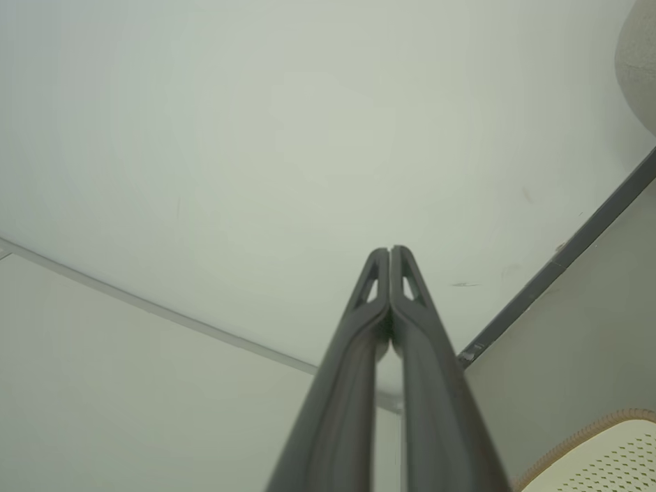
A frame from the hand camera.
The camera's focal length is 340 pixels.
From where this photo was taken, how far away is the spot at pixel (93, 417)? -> 81.3 cm
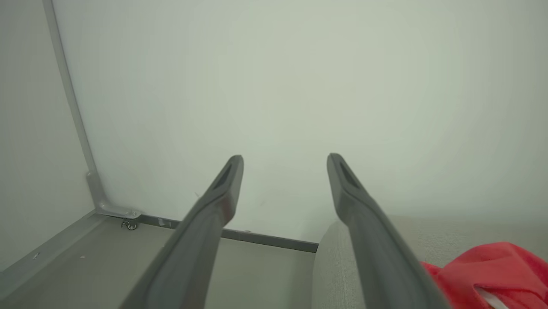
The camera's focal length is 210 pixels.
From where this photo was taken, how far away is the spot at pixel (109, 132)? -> 82.1 cm
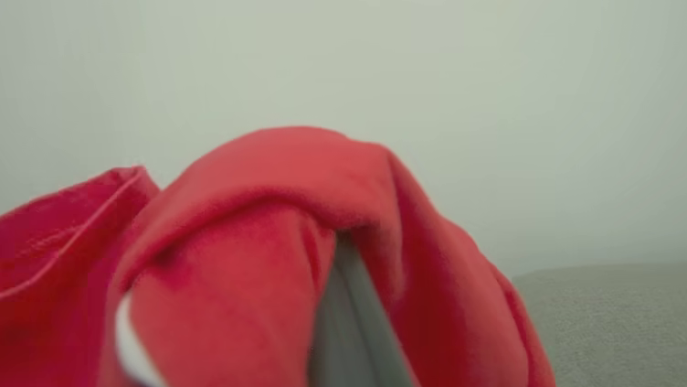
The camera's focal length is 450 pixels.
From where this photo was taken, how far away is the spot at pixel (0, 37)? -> 68.3 cm
